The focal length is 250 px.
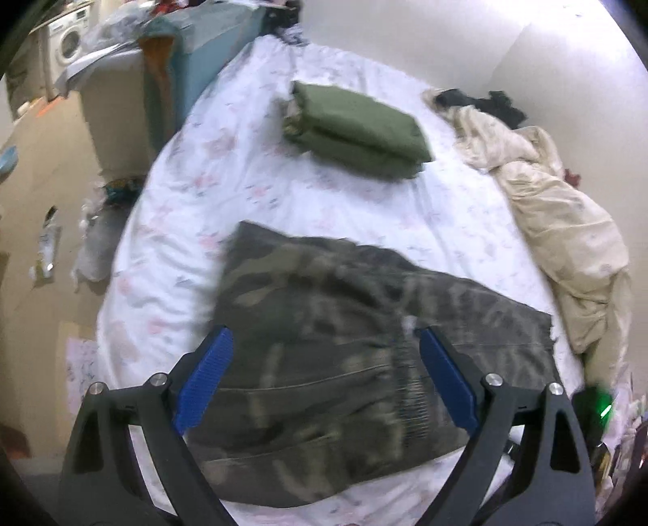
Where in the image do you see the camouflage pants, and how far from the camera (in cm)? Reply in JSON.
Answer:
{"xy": [344, 343], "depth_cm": 24.5}

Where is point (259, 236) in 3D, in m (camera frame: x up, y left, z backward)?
(0.026, 0.073, -0.268)

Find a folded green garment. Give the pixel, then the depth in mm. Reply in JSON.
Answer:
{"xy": [355, 129], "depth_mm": 370}

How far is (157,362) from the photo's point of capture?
18.9 cm

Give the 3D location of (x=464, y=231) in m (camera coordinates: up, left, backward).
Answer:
(0.063, -0.306, -0.485)

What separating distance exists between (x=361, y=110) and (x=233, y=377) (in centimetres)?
45.8

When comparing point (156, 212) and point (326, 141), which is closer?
point (156, 212)

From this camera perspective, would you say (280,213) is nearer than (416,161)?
Yes

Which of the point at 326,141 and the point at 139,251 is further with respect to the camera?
the point at 326,141

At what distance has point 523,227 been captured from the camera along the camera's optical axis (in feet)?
2.001

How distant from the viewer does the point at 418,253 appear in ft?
1.337

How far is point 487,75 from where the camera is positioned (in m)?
1.076

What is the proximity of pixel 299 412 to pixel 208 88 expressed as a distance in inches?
22.52

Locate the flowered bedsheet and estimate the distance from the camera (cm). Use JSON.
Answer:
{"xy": [250, 174], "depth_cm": 35.3}

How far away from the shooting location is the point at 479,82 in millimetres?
1144

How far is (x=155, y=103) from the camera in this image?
0.263 m

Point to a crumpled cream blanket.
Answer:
[563, 211]

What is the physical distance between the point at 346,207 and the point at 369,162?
0.101 metres

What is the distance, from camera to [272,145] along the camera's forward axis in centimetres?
39.2

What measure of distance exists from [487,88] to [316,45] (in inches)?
47.78

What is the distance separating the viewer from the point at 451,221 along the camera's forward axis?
482 millimetres
